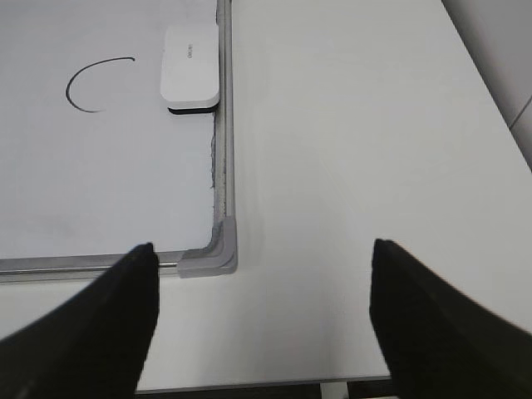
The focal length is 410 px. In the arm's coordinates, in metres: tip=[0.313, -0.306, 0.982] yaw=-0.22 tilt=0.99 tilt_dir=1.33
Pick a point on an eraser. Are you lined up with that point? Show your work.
Eraser: at (191, 76)
Spot straight below the gripper: (251, 372)
Offset right in the image ≈ -0.064 m
Offset up in the image ≈ 0.286 m
Image right, in the arm's axes = (cos(yaw), sin(yaw)) = (cos(-0.22), sin(-0.22)) = (0.976, -0.218)
Image up, in the arm's axes = (-sin(yaw), cos(yaw)) = (0.218, 0.976)
Move = offset right · image right + offset up · image up = -0.064 · (0.976, -0.218) + 0.286 · (0.218, 0.976) = (0.000, 0.293) m
New position = tip + move = (0.313, -0.306) + (0.000, 0.293) = (0.313, -0.013) m
Length of the move = √(0.000² + 0.293²) = 0.293 m
Lined up (within 0.02 m)? 0.293 ≥ 0.02, so no
